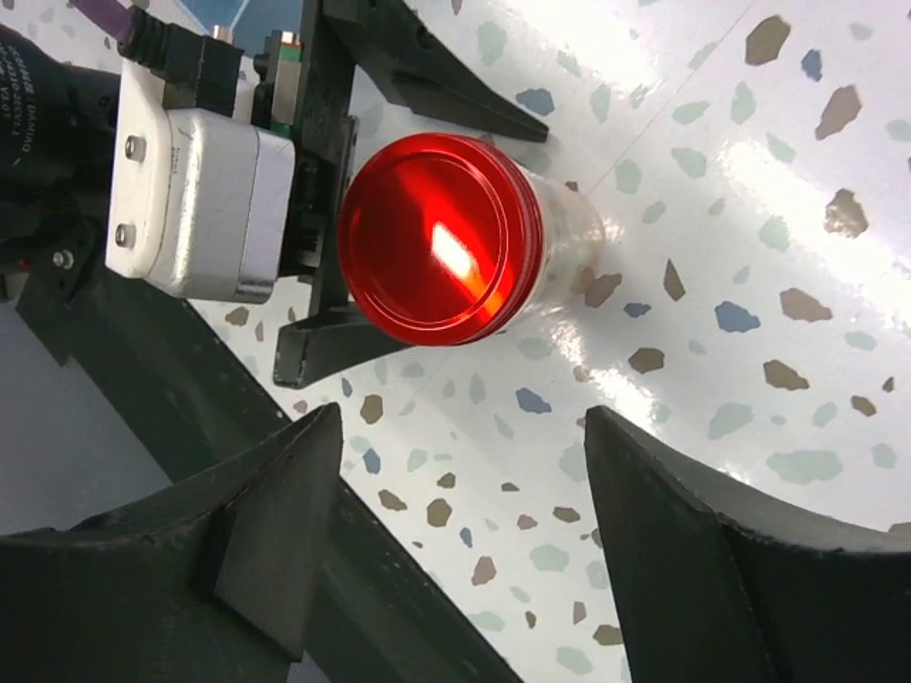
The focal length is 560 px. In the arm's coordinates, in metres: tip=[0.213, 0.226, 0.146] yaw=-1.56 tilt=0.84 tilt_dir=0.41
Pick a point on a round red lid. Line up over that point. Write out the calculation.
Round red lid: pixel (441, 235)
Spot straight below the gripper: (575, 356)
Error right in the picture ≈ -0.013 m
Error up in the picture ≈ 0.049 m
Picture right, in the arm's axes = (cos(yaw), sin(yaw)) = (cos(-1.56), sin(-1.56)) = (0.011, -1.000)
Picture up, in the arm's axes = (-sin(yaw), cos(yaw)) = (1.000, 0.011)
Move = error right × picture right + error up × picture up = -0.013 × (0.011, -1.000) + 0.049 × (1.000, 0.011) = (0.049, 0.014) m
Goal = tip + move = (0.213, 0.226) + (0.049, 0.014) = (0.262, 0.240) m
Distance to move = √(0.049² + 0.014²) = 0.051 m
Lined up to begin with (within 0.02 m)? 0.051 ≥ 0.02, so no
